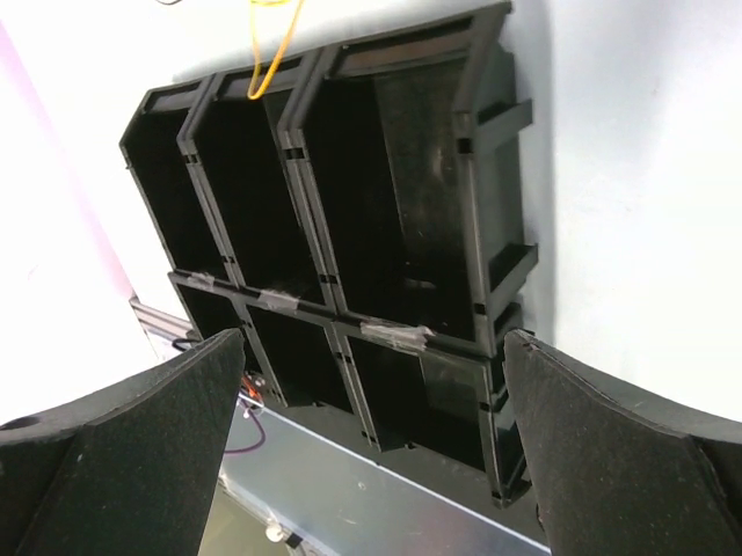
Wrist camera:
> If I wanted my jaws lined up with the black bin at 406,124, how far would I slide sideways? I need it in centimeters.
Right: 2.2 centimetres
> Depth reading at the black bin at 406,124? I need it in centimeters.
31.1 centimetres
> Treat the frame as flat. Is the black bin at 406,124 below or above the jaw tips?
Above
